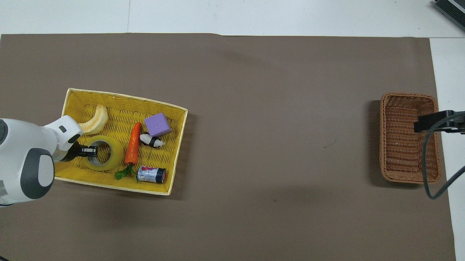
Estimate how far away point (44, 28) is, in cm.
93.9
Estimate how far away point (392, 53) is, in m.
0.927
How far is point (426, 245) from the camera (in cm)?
83.2
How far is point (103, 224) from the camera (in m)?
0.822
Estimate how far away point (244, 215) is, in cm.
84.3
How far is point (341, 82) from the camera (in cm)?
90.4
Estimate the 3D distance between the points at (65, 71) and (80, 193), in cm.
43.8
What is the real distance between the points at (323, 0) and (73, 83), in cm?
98.4
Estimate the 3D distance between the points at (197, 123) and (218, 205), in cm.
29.3
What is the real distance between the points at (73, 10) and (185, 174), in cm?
75.5
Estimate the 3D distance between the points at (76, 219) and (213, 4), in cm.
90.4
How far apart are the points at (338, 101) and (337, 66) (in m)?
0.136
